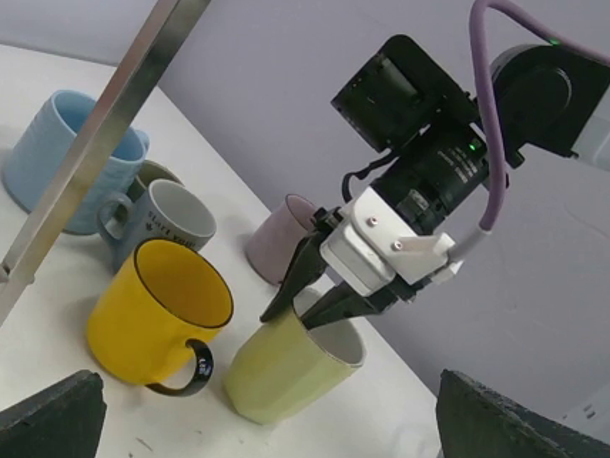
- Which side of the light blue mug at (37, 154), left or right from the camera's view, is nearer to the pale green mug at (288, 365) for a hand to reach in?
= right
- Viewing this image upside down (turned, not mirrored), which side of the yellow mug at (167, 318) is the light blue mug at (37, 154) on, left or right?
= right
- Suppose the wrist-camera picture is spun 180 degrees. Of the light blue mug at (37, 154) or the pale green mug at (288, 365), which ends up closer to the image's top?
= the pale green mug
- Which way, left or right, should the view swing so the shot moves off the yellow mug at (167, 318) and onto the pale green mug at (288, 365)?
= right
